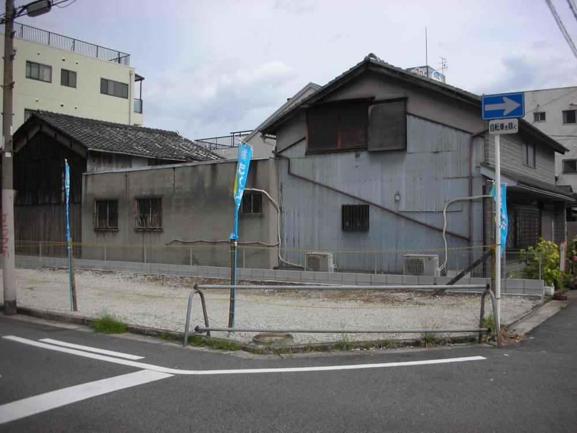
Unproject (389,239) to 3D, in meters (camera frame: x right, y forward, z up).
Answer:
(2.90, 14.00, -0.66)

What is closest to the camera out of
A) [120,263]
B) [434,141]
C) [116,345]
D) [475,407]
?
[475,407]

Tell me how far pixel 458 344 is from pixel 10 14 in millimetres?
10666

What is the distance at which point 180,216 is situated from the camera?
1705 cm

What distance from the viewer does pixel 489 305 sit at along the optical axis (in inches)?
389

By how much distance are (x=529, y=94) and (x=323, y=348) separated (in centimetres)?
3574

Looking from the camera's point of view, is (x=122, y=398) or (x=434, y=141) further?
(x=434, y=141)

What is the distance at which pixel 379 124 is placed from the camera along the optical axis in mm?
14297

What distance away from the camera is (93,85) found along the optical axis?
35.4 meters

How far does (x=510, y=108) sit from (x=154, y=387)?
20.5 ft

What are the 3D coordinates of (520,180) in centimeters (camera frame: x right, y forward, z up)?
(576, 1211, 88)

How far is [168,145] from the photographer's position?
25.1 meters

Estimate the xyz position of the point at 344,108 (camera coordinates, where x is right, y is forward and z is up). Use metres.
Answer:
(1.71, 14.93, 3.32)

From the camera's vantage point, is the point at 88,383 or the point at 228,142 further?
the point at 228,142

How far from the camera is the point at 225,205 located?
52.7 ft

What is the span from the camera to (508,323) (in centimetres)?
854

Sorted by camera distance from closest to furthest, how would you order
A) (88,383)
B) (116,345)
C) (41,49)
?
(88,383)
(116,345)
(41,49)

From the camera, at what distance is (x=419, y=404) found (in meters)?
4.64

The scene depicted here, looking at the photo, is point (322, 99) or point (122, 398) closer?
point (122, 398)

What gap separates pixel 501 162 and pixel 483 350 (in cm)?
898

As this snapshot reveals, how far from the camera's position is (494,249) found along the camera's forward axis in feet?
25.7

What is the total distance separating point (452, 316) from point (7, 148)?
9.69 m

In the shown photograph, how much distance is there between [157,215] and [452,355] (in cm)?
1337
